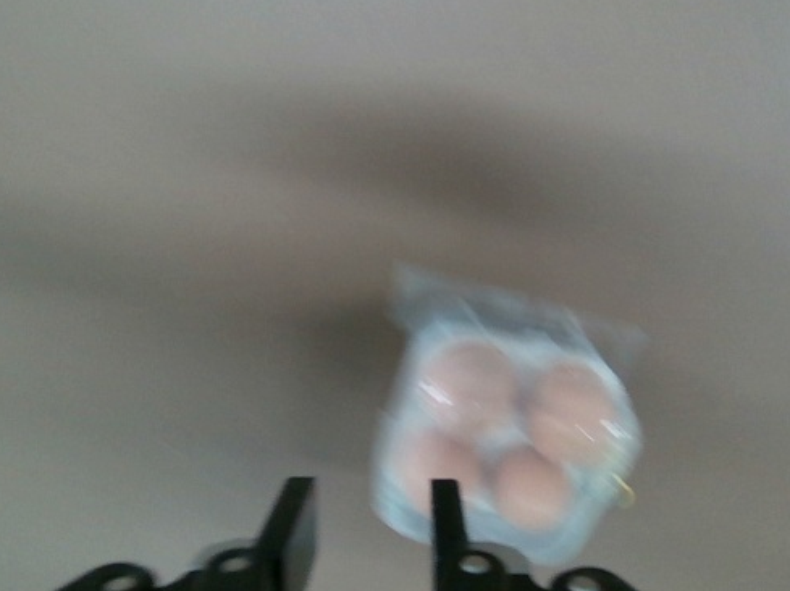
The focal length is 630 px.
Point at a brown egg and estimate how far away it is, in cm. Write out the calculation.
Location: (532, 490)
Edges: (498, 472), (564, 513)
Size in pixels = √((564 - 498)² + (513 - 472)²) = 78 px
Real size ≈ 3.7 cm
Distance from the camera = focal length · real size / size in pixels = 630 · 3.7 / 78 = 29.9 cm
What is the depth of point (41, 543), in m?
0.36
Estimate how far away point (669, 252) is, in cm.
30.4
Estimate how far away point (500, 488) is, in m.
0.29
